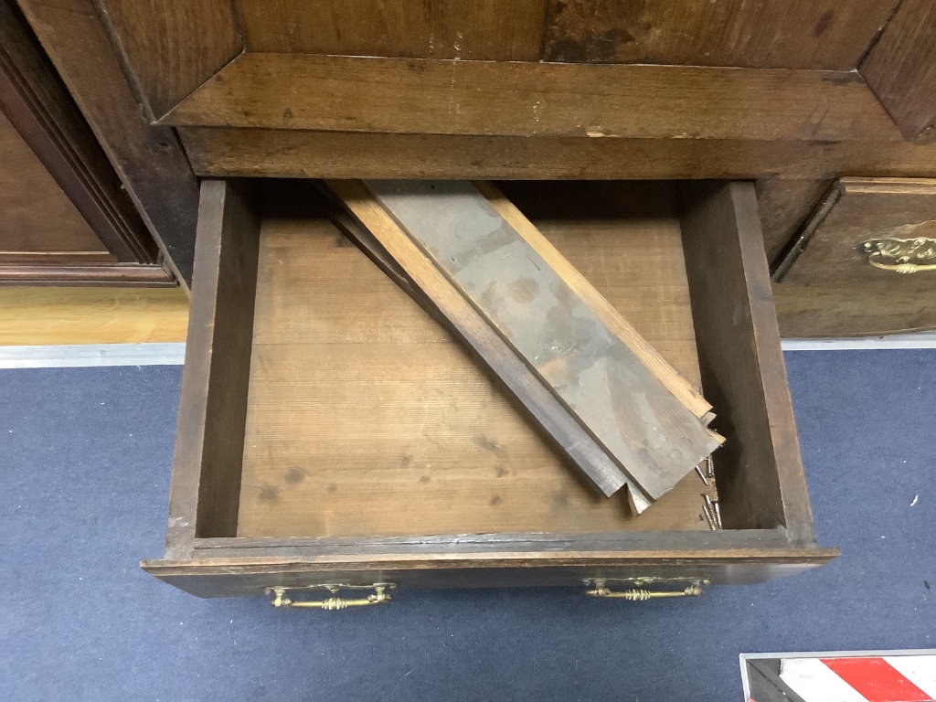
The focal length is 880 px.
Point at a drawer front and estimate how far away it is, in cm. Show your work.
Pixel: (472, 573)
Edge pixels: (158, 578), (832, 554)
Apparent size = sqrt((832 - 158)**2 + (578 - 554)**2) = 674 px
True size ~ 56.4 cm
Depth = focal length * true size / apparent size = 880 * 56.4 / 674 = 73.6 cm
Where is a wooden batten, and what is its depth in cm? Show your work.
Pixel: (556, 326)
Edge pixels: (388, 181), (691, 470)
Apparent size = sqrt((691 - 388)**2 + (470 - 181)**2) = 419 px
True size ~ 38.7 cm
Depth = focal length * true size / apparent size = 880 * 38.7 / 419 = 81.3 cm
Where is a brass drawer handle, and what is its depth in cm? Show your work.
Pixel: (335, 599)
Edge pixels: (271, 600), (389, 594)
Apparent size = sqrt((389 - 271)**2 + (600 - 594)**2) = 118 px
True size ~ 11.0 cm
Depth = focal length * true size / apparent size = 880 * 11.0 / 118 = 82.0 cm
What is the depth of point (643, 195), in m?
0.95
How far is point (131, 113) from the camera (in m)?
0.68
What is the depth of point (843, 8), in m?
0.62
